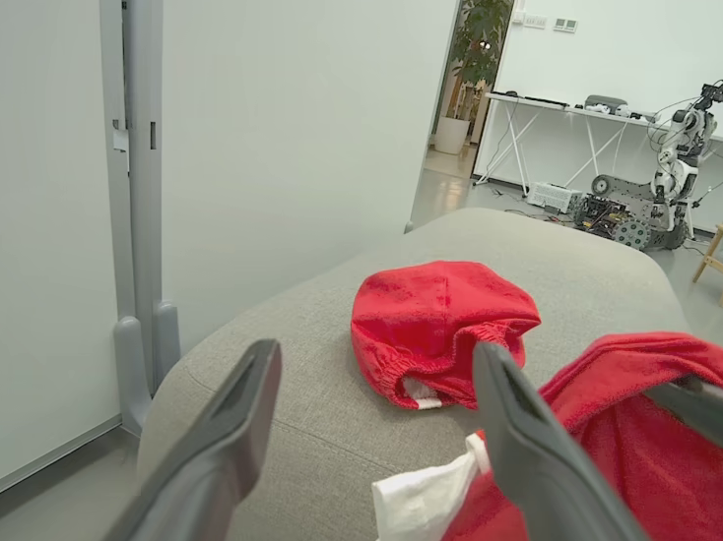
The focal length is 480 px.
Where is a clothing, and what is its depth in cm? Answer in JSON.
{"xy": [433, 308], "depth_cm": 37.7}
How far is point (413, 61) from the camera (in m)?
1.192
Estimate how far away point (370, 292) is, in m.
0.429
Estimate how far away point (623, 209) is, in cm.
301.5
